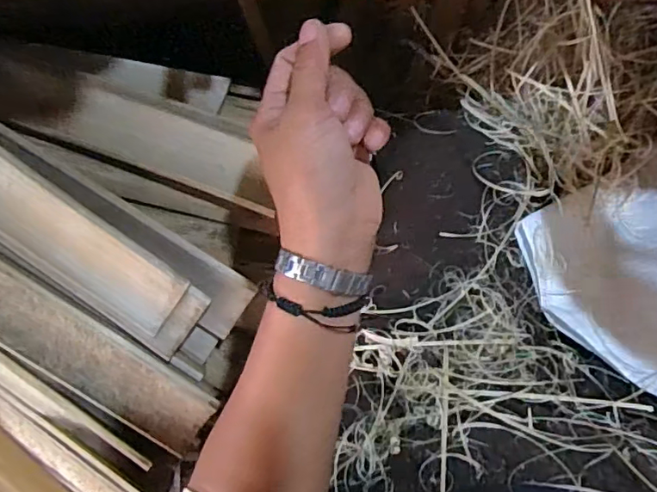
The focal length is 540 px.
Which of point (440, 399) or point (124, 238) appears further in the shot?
point (124, 238)

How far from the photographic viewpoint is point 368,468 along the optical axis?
0.38 m

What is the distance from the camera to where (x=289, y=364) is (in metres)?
0.31

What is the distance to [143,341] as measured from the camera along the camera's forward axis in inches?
18.57

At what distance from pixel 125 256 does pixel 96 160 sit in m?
0.12

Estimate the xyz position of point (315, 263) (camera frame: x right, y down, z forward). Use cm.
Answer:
(-0.8, 1.0, 29.7)

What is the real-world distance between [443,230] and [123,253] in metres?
0.27

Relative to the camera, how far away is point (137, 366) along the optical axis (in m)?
0.47

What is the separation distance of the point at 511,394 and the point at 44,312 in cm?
39.1

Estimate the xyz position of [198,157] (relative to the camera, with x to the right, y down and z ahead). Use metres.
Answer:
(-0.123, -0.082, 0.506)

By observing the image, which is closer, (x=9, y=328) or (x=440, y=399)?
(x=440, y=399)

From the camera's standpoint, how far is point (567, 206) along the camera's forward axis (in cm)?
55.1

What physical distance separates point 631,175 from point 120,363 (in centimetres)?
54.5

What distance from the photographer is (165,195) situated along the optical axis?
0.52m

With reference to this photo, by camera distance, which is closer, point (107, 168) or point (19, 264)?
point (19, 264)

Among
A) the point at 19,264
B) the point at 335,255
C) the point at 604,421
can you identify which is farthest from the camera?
the point at 19,264

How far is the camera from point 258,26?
1.638 ft

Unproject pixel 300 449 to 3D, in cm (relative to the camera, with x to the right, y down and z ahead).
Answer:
(-1.8, 12.7, 33.0)

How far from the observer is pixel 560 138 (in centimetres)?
55.0

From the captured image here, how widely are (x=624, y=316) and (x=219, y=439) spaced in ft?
1.16

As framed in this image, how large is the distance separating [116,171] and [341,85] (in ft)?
0.97

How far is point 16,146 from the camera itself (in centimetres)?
44.8

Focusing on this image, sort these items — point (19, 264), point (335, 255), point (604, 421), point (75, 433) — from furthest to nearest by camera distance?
point (75, 433) → point (19, 264) → point (604, 421) → point (335, 255)
